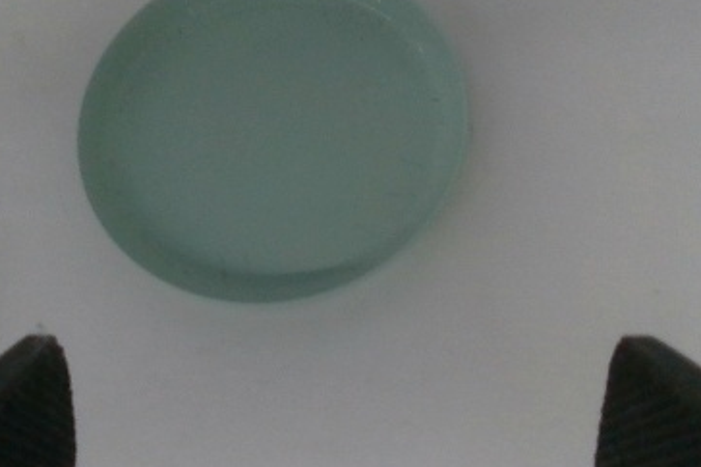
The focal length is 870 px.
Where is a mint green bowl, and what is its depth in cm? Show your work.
Location: (273, 132)
Edges: (80, 128), (466, 128)
Size in the image = 466 - 80 = 386 px
Actual size ≈ 18.5 cm
Distance = focal length · actual size / size in the image = 870 · 18.5 / 386 = 41.7 cm
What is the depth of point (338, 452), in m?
0.358
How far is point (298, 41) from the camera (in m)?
0.448
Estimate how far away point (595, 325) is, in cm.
36.8
